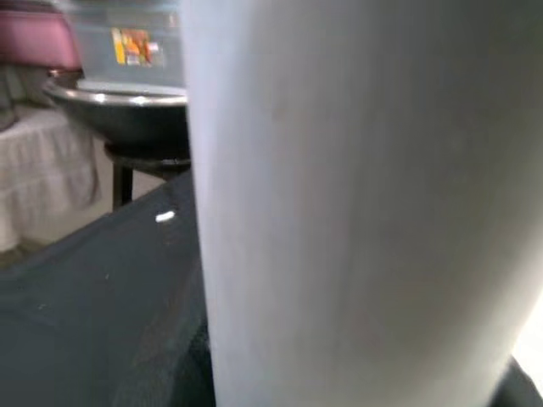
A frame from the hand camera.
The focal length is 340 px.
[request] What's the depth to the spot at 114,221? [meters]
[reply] 0.311 meters.
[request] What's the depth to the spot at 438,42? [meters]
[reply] 0.032 meters.
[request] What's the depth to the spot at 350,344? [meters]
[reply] 0.051 meters.
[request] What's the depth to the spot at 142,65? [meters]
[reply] 0.566 meters.
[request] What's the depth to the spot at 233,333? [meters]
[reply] 0.061 meters.
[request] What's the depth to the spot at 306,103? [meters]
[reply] 0.039 meters.
